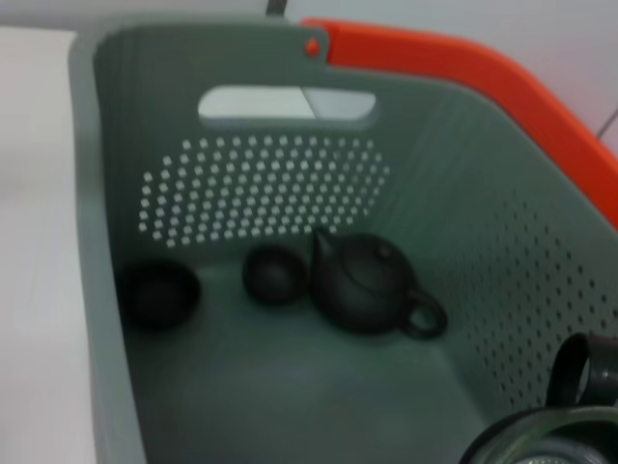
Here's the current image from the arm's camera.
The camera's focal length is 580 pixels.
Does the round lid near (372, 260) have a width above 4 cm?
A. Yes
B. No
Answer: A. Yes
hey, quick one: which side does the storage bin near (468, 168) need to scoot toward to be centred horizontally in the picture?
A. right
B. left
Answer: B. left
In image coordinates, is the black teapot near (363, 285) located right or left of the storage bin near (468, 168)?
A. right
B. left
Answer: B. left
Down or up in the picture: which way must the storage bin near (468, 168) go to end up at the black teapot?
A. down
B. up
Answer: A. down
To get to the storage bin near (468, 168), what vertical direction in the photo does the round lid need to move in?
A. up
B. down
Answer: A. up
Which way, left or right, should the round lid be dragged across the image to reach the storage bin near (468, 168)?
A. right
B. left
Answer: A. right
